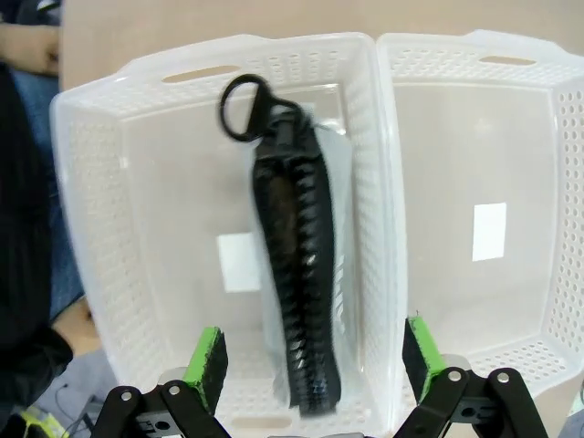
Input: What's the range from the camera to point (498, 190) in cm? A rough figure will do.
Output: 25
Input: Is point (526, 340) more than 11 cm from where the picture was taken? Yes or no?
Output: Yes
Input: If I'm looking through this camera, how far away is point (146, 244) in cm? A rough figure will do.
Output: 26
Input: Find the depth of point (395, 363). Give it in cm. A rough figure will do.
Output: 20
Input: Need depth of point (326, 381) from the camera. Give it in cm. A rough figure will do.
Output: 18
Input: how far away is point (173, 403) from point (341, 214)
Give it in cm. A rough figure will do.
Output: 12
